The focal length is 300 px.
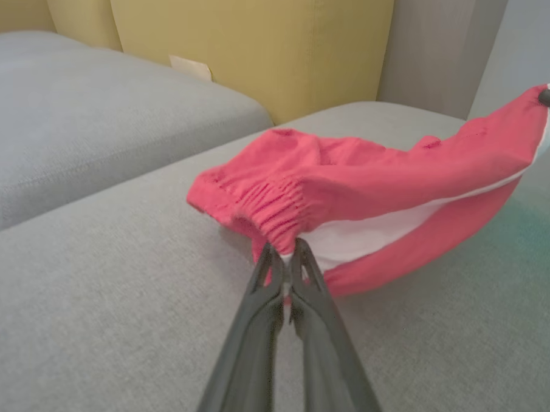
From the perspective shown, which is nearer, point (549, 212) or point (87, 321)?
point (87, 321)

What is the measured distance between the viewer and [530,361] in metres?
0.17

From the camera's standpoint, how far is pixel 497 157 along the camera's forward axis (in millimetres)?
168

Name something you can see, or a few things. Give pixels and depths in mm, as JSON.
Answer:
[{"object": "yellow backrest", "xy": [261, 44], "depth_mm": 690}]

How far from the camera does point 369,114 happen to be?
519 mm

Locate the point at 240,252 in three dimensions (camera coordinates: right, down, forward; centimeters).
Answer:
(-2.6, 3.6, 23.0)

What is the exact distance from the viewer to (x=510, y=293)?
0.20m

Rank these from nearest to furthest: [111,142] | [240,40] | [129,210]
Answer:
[129,210]
[111,142]
[240,40]

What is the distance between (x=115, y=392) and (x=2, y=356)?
0.258ft

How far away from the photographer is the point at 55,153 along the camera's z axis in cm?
47.1

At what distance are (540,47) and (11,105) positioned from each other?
125.9cm

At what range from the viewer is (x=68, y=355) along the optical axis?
0.17 meters

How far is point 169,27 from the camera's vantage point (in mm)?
959

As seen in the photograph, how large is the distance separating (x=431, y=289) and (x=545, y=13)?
0.93 m

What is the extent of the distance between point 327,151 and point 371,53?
589 millimetres

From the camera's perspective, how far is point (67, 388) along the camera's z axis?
0.499 ft

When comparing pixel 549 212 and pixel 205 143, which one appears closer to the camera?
pixel 549 212

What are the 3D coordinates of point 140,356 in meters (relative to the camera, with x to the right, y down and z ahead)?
(-0.077, 0.086, 0.165)
